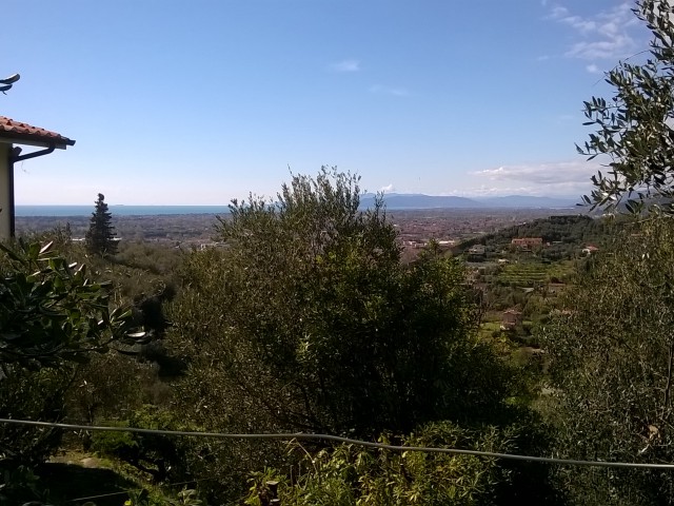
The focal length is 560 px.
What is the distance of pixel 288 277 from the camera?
8508 millimetres

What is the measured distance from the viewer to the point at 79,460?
12523 millimetres

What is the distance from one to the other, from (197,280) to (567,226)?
1256 centimetres

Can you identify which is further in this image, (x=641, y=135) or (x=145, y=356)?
(x=145, y=356)

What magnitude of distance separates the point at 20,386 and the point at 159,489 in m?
2.84

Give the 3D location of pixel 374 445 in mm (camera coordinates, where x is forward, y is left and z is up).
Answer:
(2488, -166, -855)

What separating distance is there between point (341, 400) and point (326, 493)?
3211mm

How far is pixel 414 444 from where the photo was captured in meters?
6.07

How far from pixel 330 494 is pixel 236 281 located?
4.39 m

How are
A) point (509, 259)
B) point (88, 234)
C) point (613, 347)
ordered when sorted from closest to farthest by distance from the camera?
point (613, 347)
point (509, 259)
point (88, 234)

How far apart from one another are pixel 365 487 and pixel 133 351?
3.32 metres

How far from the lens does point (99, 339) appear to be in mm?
2945

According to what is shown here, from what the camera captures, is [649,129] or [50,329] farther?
[649,129]

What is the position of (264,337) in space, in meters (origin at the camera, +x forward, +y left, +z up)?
(8.19, 1.06, -1.24)

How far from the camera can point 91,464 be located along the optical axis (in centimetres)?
1223

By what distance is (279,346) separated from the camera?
320 inches

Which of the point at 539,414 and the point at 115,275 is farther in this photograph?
the point at 115,275

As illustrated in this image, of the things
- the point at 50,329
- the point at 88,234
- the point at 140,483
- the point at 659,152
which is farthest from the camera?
the point at 88,234

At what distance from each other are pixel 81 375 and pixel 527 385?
8.66m

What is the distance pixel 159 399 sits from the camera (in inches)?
656

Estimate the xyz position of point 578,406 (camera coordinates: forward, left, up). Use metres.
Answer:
(7.02, -3.04, -1.92)

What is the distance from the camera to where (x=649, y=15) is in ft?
12.1

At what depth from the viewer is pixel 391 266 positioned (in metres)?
8.70
